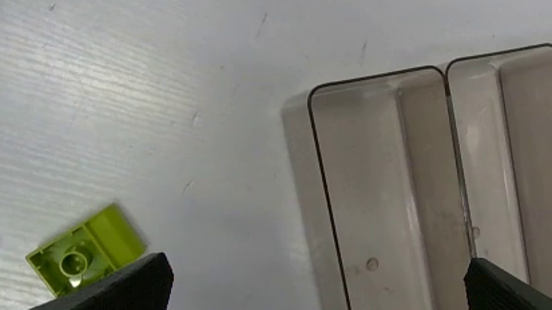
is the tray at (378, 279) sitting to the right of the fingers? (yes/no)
yes
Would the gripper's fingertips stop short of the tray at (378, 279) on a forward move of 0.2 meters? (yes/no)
no
